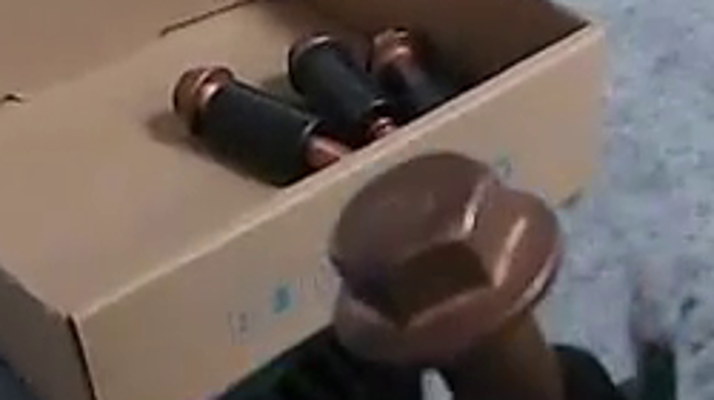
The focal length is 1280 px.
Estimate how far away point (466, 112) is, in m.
0.30
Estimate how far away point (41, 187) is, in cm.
35.5
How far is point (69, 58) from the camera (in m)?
0.40
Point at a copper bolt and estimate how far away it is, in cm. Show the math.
Pixel: (446, 258)
Edges: (339, 299), (542, 296)
Span in the image = sqrt((542 - 339)**2 + (299 - 296)**2) = 203 px
Actual span ~ 1.7 cm
Depth = focal length * actual span / span in the image = 1280 * 1.7 / 203 = 10.7 cm
